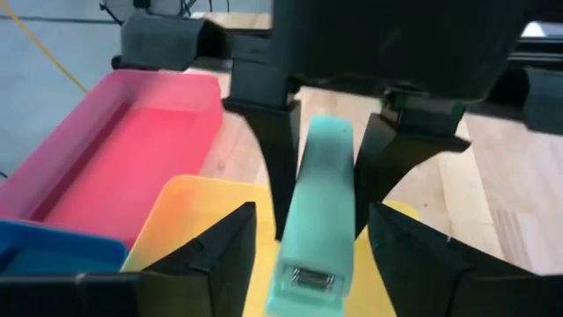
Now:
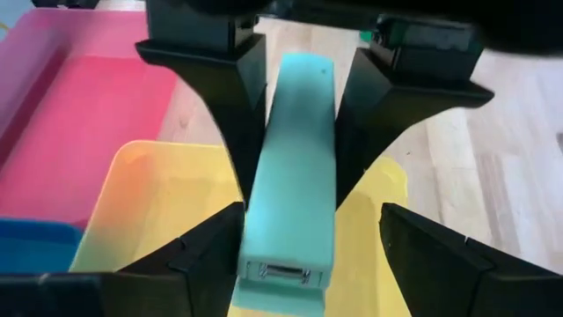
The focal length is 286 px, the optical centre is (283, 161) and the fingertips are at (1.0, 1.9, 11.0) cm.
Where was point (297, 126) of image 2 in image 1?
[324, 168]
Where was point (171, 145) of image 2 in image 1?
[214, 181]
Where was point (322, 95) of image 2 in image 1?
[343, 147]
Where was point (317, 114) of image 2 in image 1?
[339, 160]
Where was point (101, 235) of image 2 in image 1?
[144, 255]
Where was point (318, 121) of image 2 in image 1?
[341, 165]
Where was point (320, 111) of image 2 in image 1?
[342, 158]
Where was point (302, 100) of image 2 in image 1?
[327, 151]
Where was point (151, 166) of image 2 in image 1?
[193, 199]
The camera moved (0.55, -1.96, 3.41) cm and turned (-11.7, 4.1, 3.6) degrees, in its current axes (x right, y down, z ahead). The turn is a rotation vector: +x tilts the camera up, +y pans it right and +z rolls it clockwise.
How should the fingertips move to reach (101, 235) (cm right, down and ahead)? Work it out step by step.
Same point in image 1: (144, 255)
Lens distortion: small
Corrected for the turn = (144, 255) rotated by (11.7, -4.1, -3.6) degrees = (130, 205)
Parallax in y = 205 - 235 = -30 px
Pixels from centre = 205 - 161 = 44 px
Depth = (focal length * move down - pixels from centre * move ahead) / parallax = (286 * (-1.96) - 44 * 3.41) / (-30) = (-560.56 - 150.04) / (-30) = -710.6 / (-30) = 23.7 cm
Right of the camera ~ -15.3 cm
Down from the camera ~ 6.2 cm
From the fingertips = (right, down, depth) - fingertips = (-15.3, 6.2, 23.7) - (1.0, 1.9, 11.0) = (-16.3, 4.3, 12.7) cm
Would closing now pinch that exact spot? no
